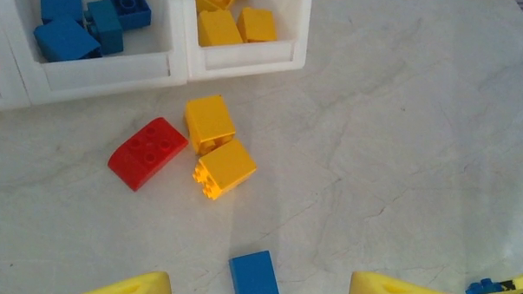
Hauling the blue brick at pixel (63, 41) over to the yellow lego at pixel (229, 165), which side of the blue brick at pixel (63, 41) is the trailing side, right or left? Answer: left
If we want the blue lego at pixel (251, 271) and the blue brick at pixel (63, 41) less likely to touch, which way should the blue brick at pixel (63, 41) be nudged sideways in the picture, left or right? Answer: left
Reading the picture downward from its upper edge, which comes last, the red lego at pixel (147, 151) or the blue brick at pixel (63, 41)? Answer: the red lego
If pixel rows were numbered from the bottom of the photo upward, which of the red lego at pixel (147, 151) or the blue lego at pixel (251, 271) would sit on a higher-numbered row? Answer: the red lego
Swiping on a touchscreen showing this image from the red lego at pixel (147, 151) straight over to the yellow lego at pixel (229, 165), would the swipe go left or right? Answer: right
